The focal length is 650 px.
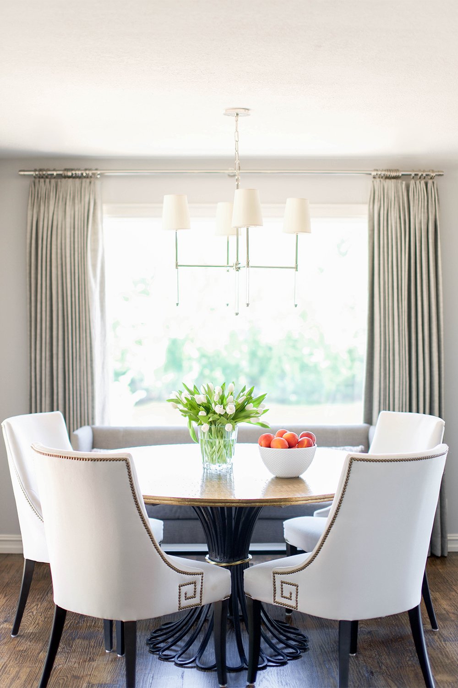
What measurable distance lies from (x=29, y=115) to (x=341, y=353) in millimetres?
3248

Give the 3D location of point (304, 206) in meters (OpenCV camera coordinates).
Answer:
(0.36, -0.66, 3.12)

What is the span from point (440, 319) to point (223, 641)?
2800mm

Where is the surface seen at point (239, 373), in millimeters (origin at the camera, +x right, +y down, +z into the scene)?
(97, 262, 5879)

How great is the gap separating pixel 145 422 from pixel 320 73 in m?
3.25

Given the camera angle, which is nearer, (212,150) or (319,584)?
(319,584)

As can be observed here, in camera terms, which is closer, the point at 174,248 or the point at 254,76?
the point at 254,76

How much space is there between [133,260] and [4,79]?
237 cm

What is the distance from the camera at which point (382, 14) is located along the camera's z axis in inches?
89.7

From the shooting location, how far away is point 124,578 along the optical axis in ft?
7.47

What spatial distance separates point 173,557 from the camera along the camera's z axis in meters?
2.52

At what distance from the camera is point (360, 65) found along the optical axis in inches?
109

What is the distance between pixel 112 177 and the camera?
457 centimetres

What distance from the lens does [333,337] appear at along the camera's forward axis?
5621 mm

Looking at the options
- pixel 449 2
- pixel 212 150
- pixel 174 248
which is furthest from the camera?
pixel 174 248

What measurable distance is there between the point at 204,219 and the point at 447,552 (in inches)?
113

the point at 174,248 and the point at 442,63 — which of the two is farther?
the point at 174,248

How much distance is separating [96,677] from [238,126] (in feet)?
9.42

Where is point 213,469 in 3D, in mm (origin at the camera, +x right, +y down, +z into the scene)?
(-69, 564, 2936)

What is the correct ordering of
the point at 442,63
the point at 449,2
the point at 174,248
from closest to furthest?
the point at 449,2
the point at 442,63
the point at 174,248

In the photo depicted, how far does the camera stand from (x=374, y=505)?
2.22 metres

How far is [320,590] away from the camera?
230cm

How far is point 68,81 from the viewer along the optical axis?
296cm
